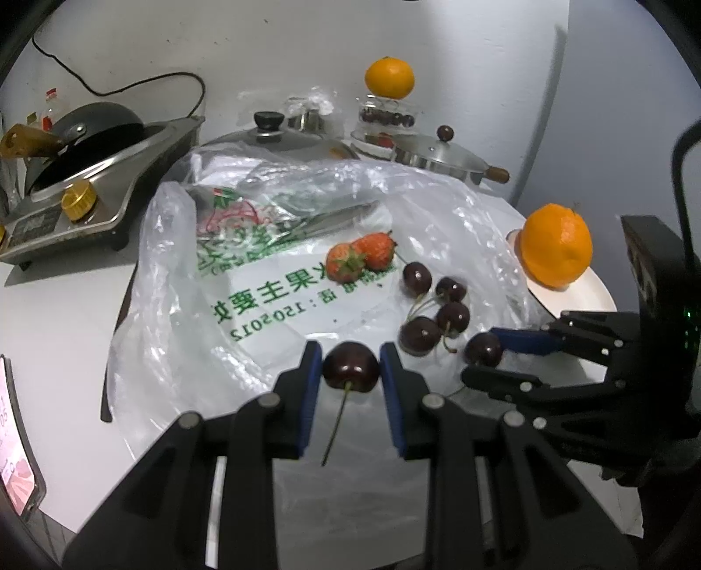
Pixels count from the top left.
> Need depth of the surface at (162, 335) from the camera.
12 centimetres
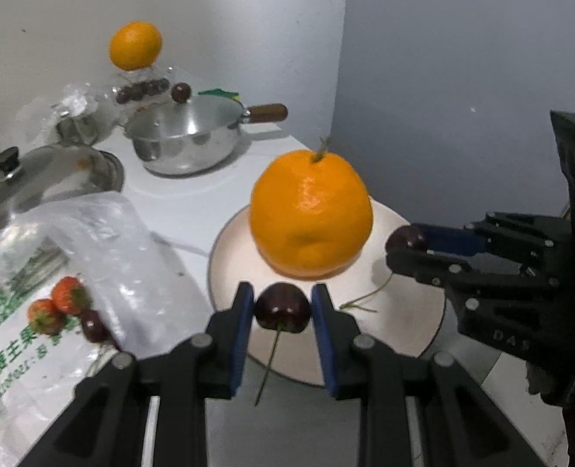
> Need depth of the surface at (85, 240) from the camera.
14 centimetres
